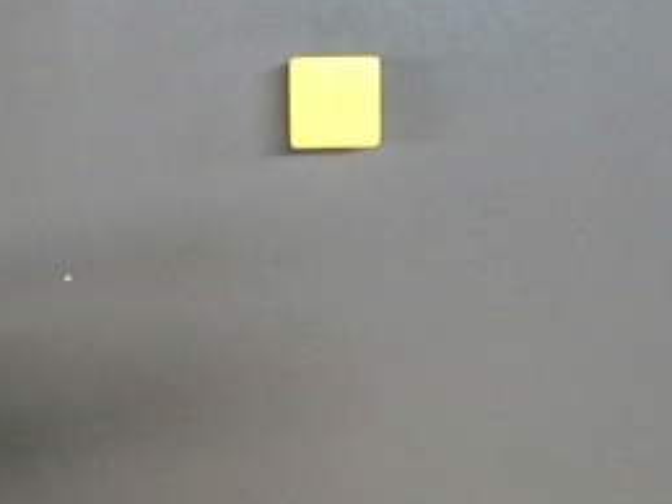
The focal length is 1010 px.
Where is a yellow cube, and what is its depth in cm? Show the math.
Pixel: (333, 89)
Edges: (289, 102), (380, 102)
Apparent size = 380 - 289 = 91 px
Physical size: about 5.0 cm
Distance from the camera = focal length * physical size / apparent size = 1010 * 5.0 / 91 = 55.5 cm
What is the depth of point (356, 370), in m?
0.62
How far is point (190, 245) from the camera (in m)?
0.61
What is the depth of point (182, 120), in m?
0.60
